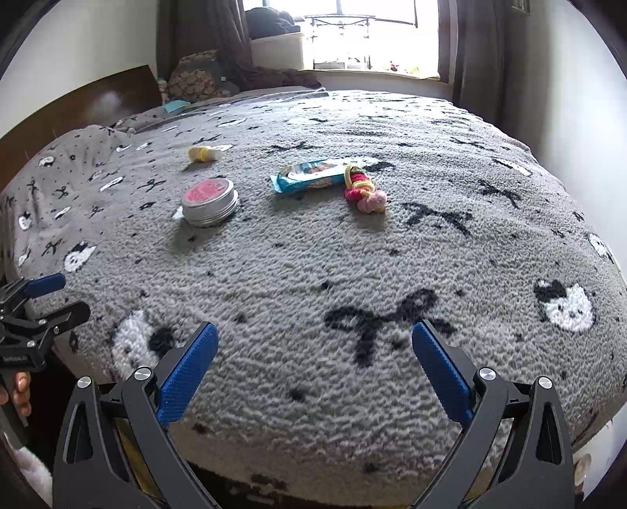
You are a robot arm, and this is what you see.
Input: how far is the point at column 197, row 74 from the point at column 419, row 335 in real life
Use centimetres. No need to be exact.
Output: 190
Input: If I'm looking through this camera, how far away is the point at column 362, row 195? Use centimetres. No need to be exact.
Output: 23
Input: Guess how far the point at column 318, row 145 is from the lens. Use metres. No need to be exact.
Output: 0.39
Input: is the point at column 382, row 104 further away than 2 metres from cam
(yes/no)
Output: no
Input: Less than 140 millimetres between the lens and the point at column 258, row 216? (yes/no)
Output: no
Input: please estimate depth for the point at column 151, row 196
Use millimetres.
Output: 331
